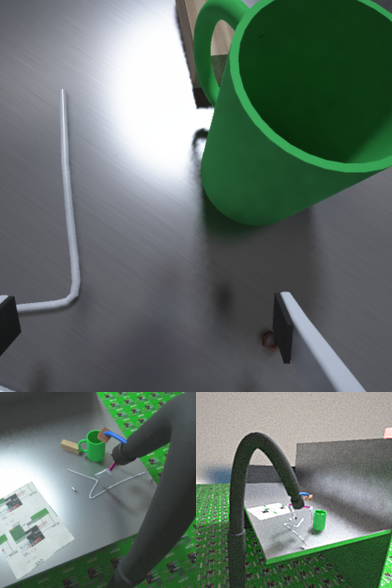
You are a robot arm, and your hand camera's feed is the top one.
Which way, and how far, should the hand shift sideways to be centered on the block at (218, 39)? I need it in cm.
Right by 3.3 cm
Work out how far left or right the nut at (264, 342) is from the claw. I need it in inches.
Right by 2.3 in
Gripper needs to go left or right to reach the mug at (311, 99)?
Right
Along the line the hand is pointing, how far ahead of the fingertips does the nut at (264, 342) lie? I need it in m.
Roughly 0.037 m
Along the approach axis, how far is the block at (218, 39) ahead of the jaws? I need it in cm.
Roughly 10.3 cm
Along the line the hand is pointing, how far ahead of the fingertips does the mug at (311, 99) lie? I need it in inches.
Roughly 2.7 in
